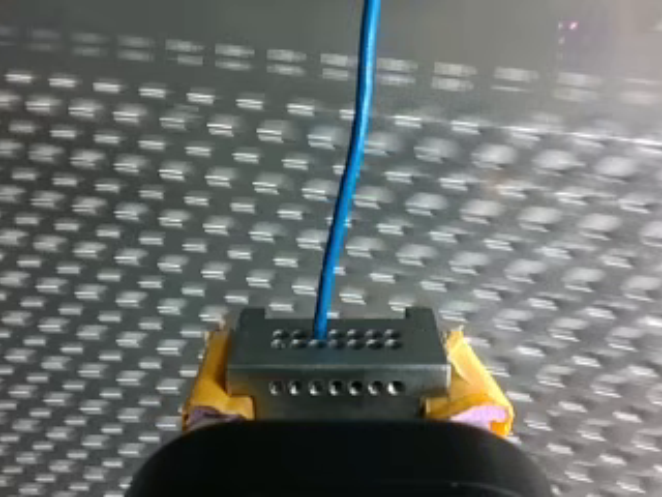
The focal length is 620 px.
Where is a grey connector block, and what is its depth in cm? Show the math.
Location: (360, 375)
Edges: (228, 362), (447, 362)
Size in pixels = 447 - 228 = 219 px
Physical size ≈ 4.0 cm
Distance from the camera = focal length · physical size / size in pixels = 620 · 4.0 / 219 = 11.3 cm
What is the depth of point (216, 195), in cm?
24.8
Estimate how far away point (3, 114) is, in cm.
26.1
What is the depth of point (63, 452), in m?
0.32
